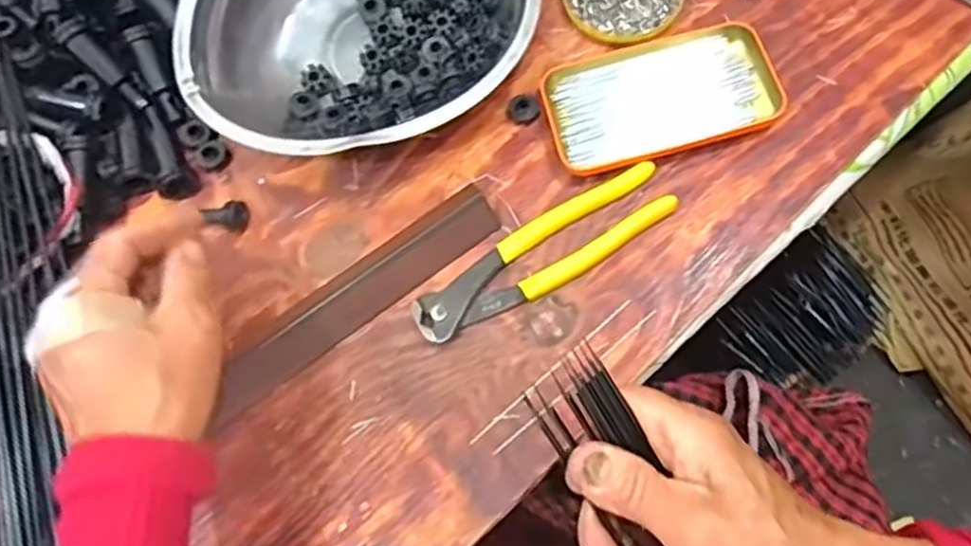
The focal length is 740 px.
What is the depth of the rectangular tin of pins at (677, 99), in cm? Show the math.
Opposite edges: (551, 127), (773, 67)
Physical size parallel to the image plane: about 14.6 cm
Size in the image = sqrt((773 - 551)^2 + (127 - 67)^2) = 230 px
Distance from the camera = focal length * physical size / size in the image = 740 * 14.6 / 230 = 47.0 cm
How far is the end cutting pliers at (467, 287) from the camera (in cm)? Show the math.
Opposite edges: (420, 331), (654, 163)
Physical size parallel to the image plane: about 16.8 cm
Size in the image = sqrt((654 - 420)^2 + (331 - 163)^2) = 288 px
Distance from the camera = focal length * physical size / size in the image = 740 * 16.8 / 288 = 43.2 cm
